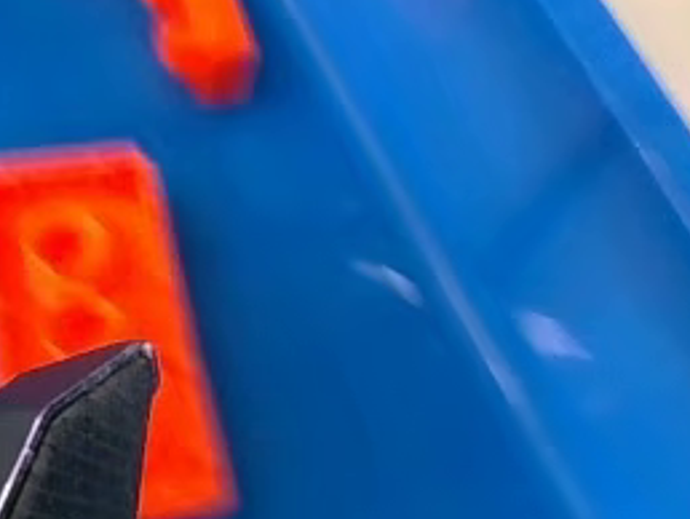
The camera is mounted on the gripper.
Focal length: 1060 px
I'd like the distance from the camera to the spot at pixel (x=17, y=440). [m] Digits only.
0.074
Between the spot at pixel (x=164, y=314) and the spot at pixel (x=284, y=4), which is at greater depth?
spot at pixel (x=284, y=4)
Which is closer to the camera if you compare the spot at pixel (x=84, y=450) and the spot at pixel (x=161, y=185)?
spot at pixel (x=84, y=450)
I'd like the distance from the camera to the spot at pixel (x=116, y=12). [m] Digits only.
0.203
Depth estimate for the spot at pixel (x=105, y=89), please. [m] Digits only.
0.194
